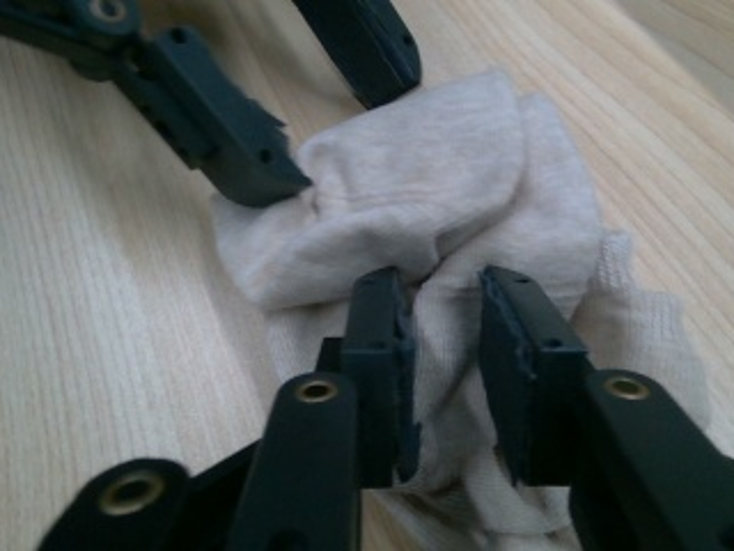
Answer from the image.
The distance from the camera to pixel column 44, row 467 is 11.1 centimeters.
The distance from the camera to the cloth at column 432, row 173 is 9.6 centimeters.
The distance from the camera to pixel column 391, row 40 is 13.4 centimeters.
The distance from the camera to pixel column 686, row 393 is 8.9 centimeters.
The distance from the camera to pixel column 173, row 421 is 11.4 centimeters.
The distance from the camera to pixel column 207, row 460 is 11.0 centimeters.
